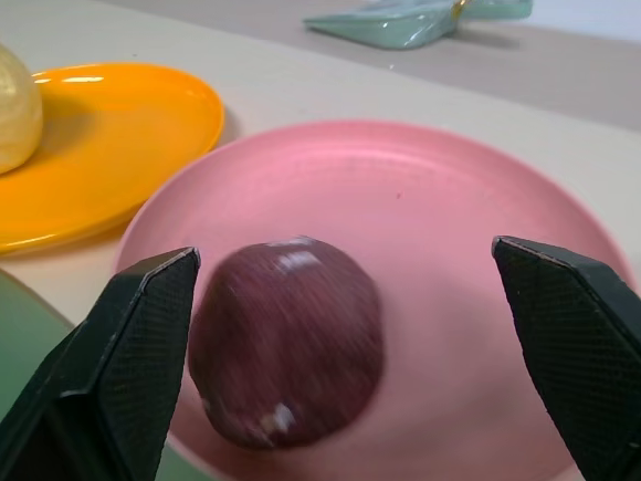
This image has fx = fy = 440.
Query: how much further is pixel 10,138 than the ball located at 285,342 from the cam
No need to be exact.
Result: ~11 cm
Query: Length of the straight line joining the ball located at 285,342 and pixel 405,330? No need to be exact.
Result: ~6 cm
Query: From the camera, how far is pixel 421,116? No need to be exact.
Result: ~30 cm
